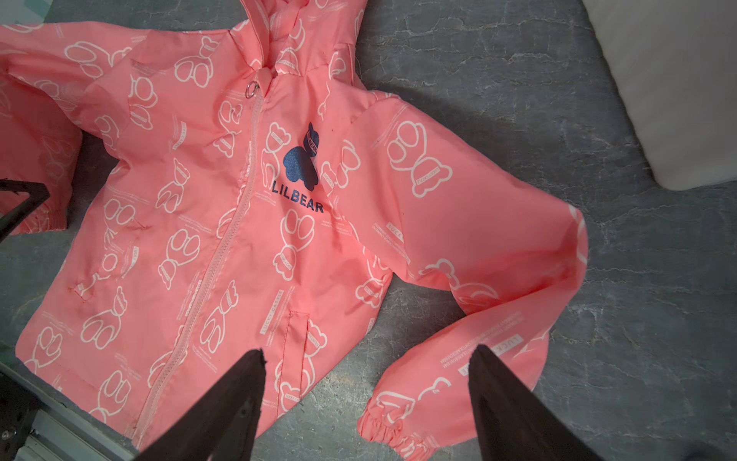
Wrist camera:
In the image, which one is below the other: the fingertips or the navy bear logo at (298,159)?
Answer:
The fingertips appear below the navy bear logo at (298,159) in the image.
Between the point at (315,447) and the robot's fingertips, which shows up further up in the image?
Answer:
The robot's fingertips are further up in the image.
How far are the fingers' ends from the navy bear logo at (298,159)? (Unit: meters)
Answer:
Something like 0.232 m.
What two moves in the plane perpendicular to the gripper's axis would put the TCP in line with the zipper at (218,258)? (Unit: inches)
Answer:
Move the gripper 6.6 in to the left and 3.0 in down.
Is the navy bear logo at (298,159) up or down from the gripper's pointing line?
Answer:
Shift up.
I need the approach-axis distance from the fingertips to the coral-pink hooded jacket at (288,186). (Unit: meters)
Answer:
Something like 0.213 m.
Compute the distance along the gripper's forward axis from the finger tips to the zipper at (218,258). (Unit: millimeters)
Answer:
Approx. 187 mm.
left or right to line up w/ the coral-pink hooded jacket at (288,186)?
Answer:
Left, no doubt.
